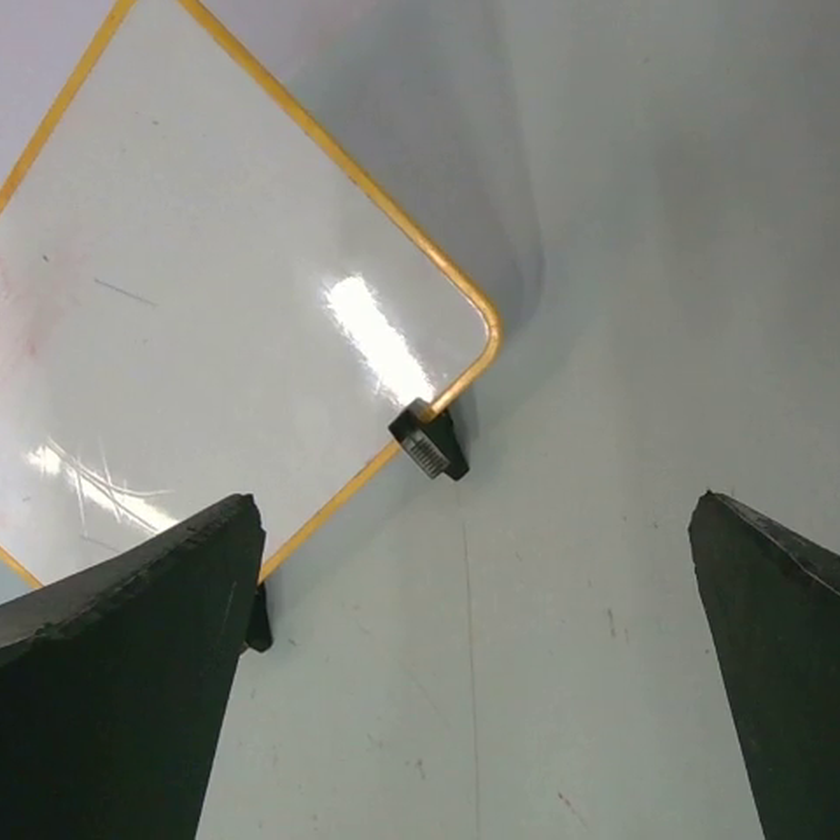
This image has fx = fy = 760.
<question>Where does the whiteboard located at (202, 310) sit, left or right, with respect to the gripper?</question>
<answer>From the hand's current position, the whiteboard is to the left.</answer>
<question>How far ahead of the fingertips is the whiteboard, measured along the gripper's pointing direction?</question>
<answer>Looking down the gripper's axis, the fingertips are behind the whiteboard by 0.172m.</answer>
